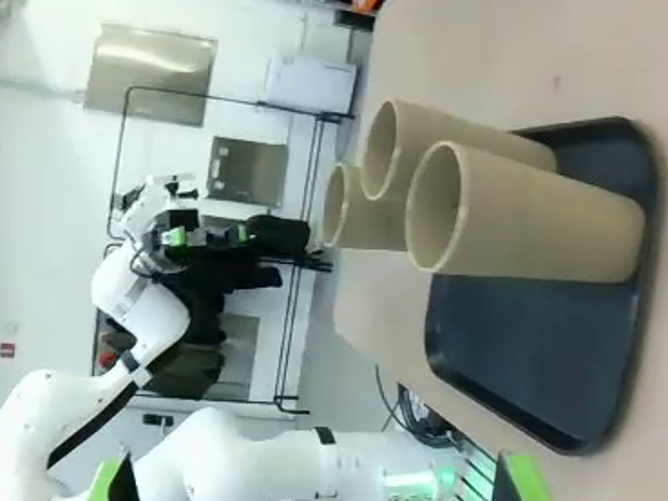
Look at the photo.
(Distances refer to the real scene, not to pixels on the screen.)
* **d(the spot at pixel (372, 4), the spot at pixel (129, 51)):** 1.75 m
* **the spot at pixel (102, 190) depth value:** 4.14 m
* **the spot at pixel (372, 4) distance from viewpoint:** 3.40 m
